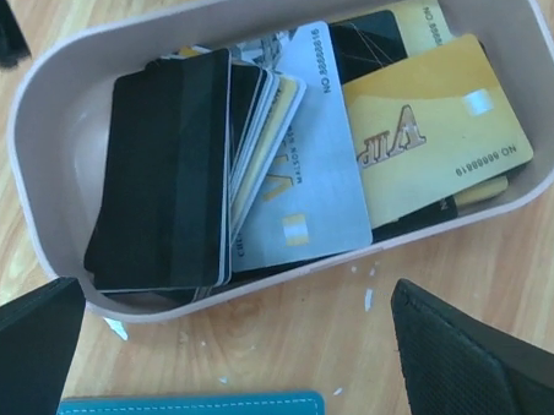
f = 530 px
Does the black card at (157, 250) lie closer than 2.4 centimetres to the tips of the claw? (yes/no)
no
